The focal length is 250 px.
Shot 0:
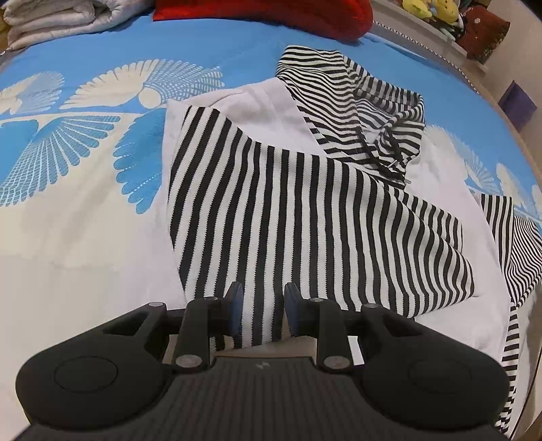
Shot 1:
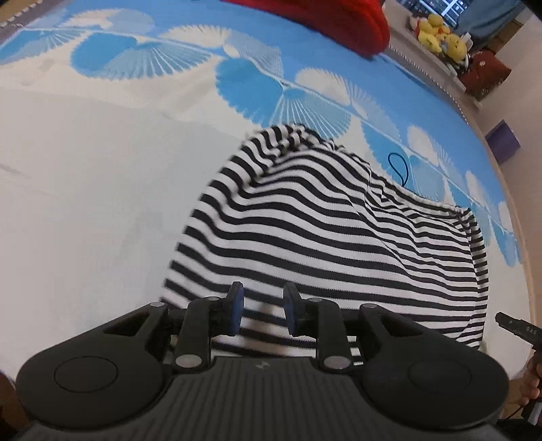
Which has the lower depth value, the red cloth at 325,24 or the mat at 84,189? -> The mat is nearer.
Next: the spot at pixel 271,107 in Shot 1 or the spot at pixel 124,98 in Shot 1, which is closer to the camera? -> The spot at pixel 124,98 in Shot 1 is in front.
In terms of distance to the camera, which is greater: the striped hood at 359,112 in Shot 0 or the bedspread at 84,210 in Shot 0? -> The striped hood is further away.
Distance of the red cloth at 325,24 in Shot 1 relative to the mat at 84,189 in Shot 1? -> Best guess: 795 mm.
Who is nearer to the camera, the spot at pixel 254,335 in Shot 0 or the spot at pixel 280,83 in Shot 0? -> Closer: the spot at pixel 254,335 in Shot 0
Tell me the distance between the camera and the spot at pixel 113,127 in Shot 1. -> 244 mm, roughly.
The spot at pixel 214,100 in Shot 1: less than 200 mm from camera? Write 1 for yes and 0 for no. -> 0
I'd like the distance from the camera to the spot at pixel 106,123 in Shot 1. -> Around 241 mm.
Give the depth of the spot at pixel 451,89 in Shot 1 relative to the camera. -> 1013 mm or so.
